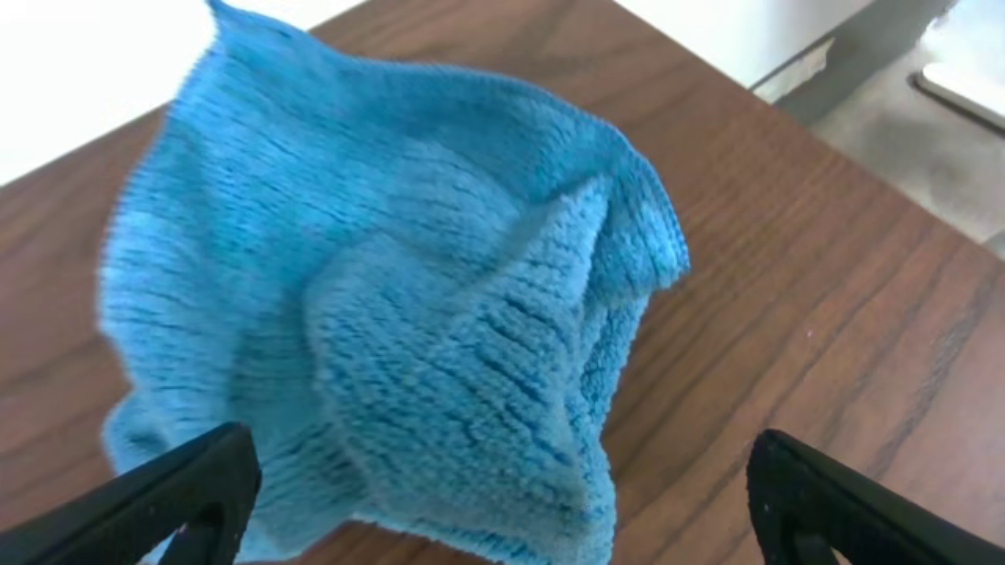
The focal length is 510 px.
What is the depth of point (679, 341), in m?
0.173
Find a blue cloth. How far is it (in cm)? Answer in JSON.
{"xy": [396, 240], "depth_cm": 15.7}
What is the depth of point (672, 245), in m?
0.140
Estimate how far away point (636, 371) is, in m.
0.169
